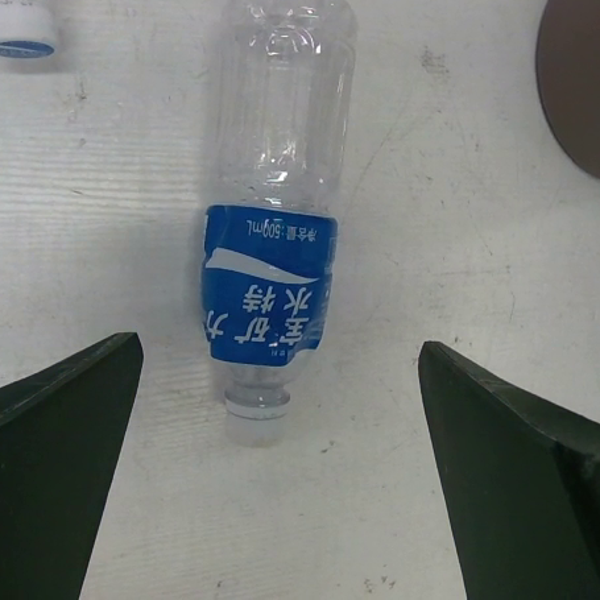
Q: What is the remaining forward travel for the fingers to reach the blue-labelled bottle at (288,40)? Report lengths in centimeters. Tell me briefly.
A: Roughly 13.9 centimeters ahead of the tips.
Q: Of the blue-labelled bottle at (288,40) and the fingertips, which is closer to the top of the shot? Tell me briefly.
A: The blue-labelled bottle at (288,40) is closer to the top edge than the fingertips.
